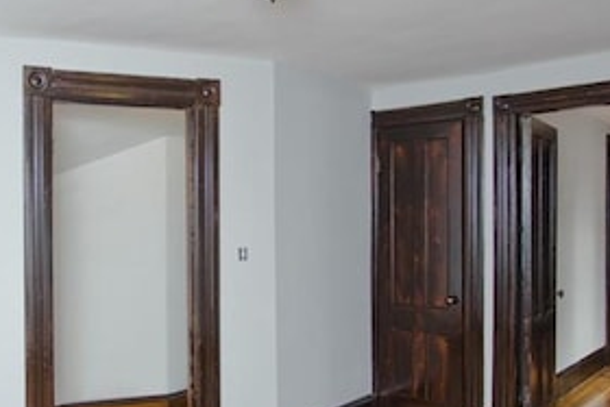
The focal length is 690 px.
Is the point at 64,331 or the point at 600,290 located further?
the point at 600,290

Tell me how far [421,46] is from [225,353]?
1991 mm

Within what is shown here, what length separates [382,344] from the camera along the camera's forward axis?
16.4 ft

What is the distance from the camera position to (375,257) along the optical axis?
199 inches

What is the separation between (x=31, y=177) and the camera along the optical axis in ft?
11.0

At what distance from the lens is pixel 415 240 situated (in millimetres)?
4926

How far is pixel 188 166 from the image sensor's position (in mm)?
3850

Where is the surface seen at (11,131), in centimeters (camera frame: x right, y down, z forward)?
(-147, -36, 332)

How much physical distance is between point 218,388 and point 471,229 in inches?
77.3

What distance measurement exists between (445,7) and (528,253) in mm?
1926

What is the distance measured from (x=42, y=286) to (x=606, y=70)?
3.33 meters

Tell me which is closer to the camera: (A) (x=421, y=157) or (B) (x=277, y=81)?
(B) (x=277, y=81)

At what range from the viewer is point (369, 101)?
509 cm

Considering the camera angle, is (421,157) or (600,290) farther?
(600,290)

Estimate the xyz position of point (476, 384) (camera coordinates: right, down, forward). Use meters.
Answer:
(1.08, 1.19, 4.65)

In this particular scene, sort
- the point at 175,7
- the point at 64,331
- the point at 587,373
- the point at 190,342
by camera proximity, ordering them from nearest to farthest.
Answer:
1. the point at 175,7
2. the point at 190,342
3. the point at 64,331
4. the point at 587,373

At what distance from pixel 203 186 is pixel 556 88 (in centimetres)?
219

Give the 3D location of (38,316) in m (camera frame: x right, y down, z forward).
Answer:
(-1.36, 0.57, 3.33)

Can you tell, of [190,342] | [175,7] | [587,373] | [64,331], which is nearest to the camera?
[175,7]

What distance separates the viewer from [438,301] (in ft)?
15.8

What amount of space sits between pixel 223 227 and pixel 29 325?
1196 millimetres

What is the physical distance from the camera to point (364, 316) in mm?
4964

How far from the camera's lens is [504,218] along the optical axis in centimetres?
462
